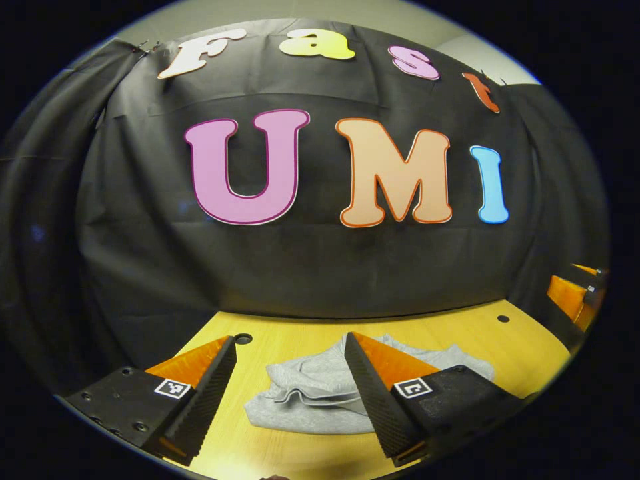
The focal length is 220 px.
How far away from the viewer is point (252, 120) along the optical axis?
38.4 cm

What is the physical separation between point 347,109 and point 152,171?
51.6 centimetres

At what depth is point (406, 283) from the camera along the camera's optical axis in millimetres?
526

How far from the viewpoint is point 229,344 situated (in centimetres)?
11.2

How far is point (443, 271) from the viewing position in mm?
511

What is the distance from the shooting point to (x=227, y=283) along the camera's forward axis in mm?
553

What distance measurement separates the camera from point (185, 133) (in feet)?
1.28

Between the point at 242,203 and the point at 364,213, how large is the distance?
10.71 inches

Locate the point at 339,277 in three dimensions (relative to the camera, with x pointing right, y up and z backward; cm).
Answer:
(4.9, -10.4, -52.3)

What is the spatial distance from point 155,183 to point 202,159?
16.9 centimetres

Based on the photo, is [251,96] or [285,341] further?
[285,341]

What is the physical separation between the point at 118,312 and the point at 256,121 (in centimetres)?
72.3

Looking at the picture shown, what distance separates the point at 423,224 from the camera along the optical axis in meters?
0.48

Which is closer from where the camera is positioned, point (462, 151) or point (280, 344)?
point (462, 151)

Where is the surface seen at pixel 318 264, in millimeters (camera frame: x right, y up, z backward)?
(-3, -67, -513)

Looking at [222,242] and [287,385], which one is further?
[222,242]

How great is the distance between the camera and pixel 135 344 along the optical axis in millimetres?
425
